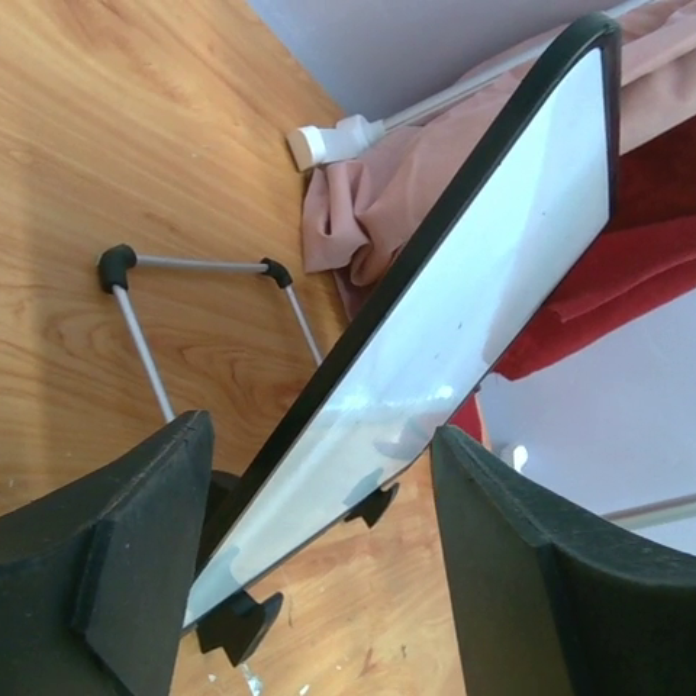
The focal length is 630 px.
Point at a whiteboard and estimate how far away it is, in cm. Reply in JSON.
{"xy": [518, 166], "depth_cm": 14.1}
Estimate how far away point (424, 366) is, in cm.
22.0
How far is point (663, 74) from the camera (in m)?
0.37
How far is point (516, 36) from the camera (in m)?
0.66
